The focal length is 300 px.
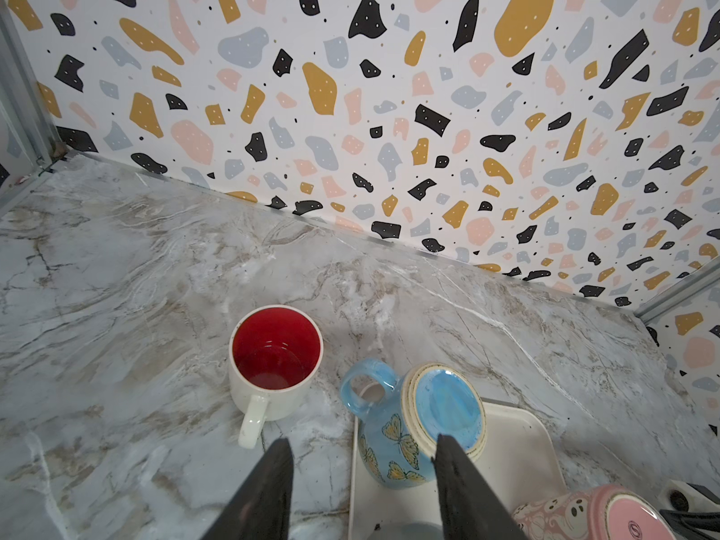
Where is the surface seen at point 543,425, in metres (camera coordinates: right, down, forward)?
(0.248, 0.197, 0.394)

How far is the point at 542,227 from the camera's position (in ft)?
1.842

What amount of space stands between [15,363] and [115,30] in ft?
1.167

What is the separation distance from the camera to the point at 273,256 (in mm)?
449

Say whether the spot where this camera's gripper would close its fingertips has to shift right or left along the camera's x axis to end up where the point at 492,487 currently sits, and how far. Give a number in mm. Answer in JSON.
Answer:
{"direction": "right", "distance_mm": 151}

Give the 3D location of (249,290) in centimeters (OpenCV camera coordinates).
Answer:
(-14.4, 2.6, 40.2)

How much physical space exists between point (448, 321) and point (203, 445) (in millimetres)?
356

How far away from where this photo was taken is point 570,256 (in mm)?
610

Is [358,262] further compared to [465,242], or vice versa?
[465,242]

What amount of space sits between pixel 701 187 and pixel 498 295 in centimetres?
36.7

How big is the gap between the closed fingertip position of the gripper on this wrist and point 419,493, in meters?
0.279

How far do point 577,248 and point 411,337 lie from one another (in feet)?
1.368

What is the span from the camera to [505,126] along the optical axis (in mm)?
442

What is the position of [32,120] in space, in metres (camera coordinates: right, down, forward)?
(-0.432, -0.185, 0.419)

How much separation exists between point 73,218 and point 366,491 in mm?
460

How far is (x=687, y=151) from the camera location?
46.0 centimetres

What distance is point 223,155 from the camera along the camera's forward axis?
0.478 meters

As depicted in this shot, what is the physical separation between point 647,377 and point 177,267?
0.812 metres

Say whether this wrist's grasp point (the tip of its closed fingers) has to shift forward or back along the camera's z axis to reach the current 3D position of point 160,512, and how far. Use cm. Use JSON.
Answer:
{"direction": "forward", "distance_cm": 15.3}

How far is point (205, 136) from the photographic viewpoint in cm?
45.8

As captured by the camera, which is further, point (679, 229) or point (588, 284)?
point (588, 284)

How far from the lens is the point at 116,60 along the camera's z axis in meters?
0.394

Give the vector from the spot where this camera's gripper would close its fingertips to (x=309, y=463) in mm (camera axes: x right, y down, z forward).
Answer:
(-53, 128, 206)

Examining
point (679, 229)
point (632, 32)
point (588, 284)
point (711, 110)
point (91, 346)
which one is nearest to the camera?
point (91, 346)

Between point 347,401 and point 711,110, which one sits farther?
point 711,110

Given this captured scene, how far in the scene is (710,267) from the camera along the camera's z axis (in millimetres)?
608

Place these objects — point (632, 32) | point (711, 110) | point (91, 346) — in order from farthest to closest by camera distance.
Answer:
point (711, 110) > point (632, 32) > point (91, 346)
